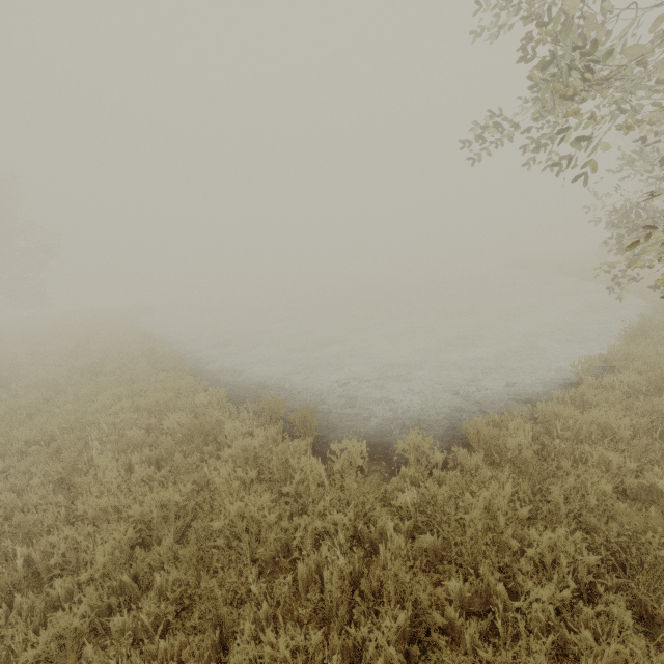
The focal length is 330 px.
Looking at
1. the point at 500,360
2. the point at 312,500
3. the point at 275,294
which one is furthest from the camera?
the point at 275,294

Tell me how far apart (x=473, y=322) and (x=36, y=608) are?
1602 cm

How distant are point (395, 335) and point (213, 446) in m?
9.88

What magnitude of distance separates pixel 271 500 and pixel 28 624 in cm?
237

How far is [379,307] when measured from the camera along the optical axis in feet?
77.7

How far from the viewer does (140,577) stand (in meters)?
3.37

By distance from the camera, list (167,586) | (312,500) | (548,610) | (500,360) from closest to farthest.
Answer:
(548,610) → (167,586) → (312,500) → (500,360)

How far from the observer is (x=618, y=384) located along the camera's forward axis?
6.07m

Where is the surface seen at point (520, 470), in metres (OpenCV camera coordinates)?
(2.28, 1.68, 4.03)

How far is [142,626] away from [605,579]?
3.95 m

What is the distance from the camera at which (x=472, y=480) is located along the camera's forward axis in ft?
13.0

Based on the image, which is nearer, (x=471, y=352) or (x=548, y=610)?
(x=548, y=610)

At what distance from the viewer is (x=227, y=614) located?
2.73m

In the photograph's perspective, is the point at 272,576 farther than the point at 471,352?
No

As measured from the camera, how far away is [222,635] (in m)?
2.78

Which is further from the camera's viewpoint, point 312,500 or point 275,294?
point 275,294

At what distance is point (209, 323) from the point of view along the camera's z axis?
74.0 feet

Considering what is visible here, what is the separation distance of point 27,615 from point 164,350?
9696 millimetres

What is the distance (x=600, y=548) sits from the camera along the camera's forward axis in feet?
10.0

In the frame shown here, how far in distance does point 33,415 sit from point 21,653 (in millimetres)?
6397
